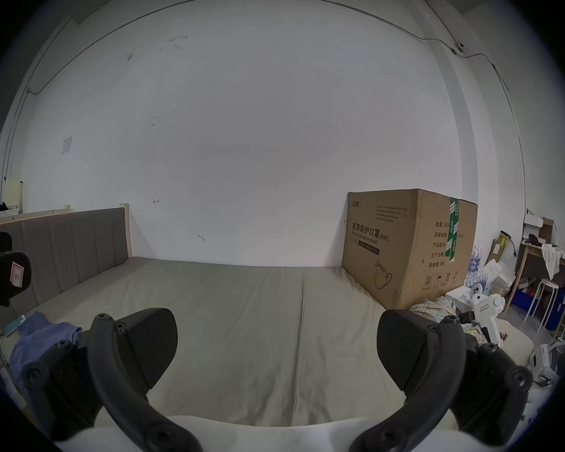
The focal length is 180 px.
### Estimate depth: the spot at (185, 246). Give it in cm.
105.9 cm.

### Estimate depth: the spot at (270, 200). Give it in cm.
106.7 cm.

### Estimate depth: the spot at (290, 328). Give it in cm.
53.1 cm.

### Estimate depth: the spot at (297, 120). Give it in cm.
100.0 cm.

### Estimate depth: the spot at (168, 149). Give it in cm.
96.0 cm.

### Estimate depth: the spot at (245, 226). Give it in cm.
107.8 cm.

### Measure the spot at (297, 120) to the spot at (290, 328), straight line. Give it in cm.
109.6 cm.

### How far is the spot at (311, 136) from me, looking through this camera? Give it in cm.
102.3 cm.

